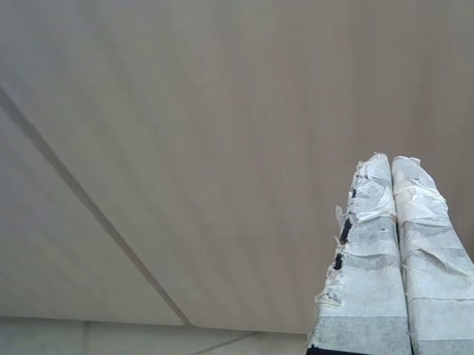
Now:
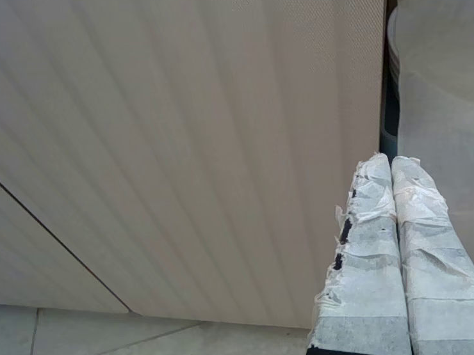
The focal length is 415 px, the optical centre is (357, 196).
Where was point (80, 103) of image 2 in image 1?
[198, 114]
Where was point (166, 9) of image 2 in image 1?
[322, 18]
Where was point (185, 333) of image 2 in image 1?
[240, 344]
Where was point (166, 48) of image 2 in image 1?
[309, 58]
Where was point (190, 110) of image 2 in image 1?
[315, 121]
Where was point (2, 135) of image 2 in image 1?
[103, 149]
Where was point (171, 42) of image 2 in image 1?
[316, 51]
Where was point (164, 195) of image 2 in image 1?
[260, 207]
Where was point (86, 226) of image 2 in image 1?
[166, 239]
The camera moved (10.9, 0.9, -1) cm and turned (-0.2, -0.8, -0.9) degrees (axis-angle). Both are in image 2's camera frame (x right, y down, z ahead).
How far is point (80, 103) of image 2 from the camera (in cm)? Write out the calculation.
Match in image 1: (198, 114)
Lens distortion: small
Without the rotation = (198, 114) rotated by (0.2, 0.8, 0.9) degrees = (206, 110)
Parallax in x = 206 - 80 = 126 px
Pixels from centre = 206 - 357 = -151 px
Depth = (focal length * move right - pixels from centre * move ahead) / parallax = (415 * 10.9 - (-151) * (-1)) / 126 = (4523.5 - 151) / 126 = 4372.5 / 126 = 34.7 cm
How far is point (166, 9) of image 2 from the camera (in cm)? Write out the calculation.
Match in image 1: (322, 18)
Lens distortion: small
Without the rotation = (322, 18) rotated by (0.2, 0.8, 0.9) degrees = (331, 16)
Parallax in x = 331 - 166 = 165 px
Pixels from centre = 331 - 357 = -26 px
Depth = (focal length * move right - pixels from centre * move ahead) / parallax = (415 * 10.9 - (-26) * (-1)) / 165 = (4523.5 - 26) / 165 = 4497.5 / 165 = 27.3 cm
